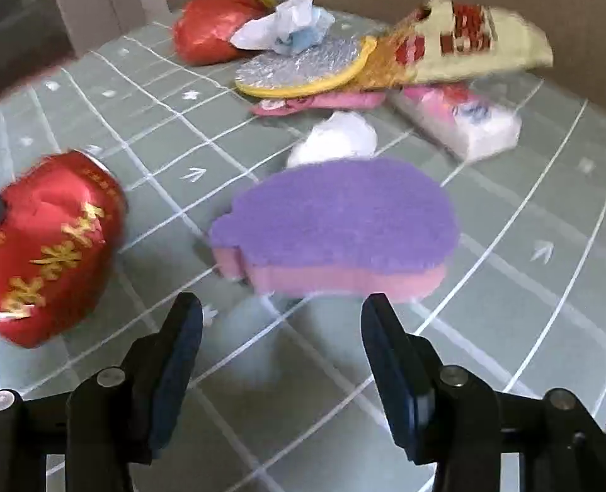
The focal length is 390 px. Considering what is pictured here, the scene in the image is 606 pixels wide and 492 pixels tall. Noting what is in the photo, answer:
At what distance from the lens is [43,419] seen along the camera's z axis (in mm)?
66

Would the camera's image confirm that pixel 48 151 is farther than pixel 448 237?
Yes

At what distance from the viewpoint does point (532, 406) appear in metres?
0.072

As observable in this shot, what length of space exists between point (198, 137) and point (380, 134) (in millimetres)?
128

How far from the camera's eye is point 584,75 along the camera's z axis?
0.254 m

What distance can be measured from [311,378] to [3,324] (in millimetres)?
133

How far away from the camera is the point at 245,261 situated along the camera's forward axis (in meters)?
0.158

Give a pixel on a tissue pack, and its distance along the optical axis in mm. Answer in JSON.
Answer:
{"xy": [466, 114], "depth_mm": 219}

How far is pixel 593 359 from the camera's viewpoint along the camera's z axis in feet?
0.465

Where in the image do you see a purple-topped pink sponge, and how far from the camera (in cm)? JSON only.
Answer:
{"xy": [340, 222], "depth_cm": 15.9}

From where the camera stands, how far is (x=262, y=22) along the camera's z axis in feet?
1.024

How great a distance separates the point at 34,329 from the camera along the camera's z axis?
0.137 meters

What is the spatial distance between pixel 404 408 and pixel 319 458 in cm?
7.6

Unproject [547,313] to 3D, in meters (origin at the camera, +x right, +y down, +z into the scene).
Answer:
(0.118, 0.036, 0.159)

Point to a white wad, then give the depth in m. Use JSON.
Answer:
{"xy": [337, 140], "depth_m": 0.199}

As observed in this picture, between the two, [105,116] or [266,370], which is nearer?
[266,370]

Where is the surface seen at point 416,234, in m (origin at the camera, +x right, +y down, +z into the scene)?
(0.046, -0.004, 0.152)

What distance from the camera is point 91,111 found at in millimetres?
310

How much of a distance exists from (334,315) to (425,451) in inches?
4.10

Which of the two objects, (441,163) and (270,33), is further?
(270,33)
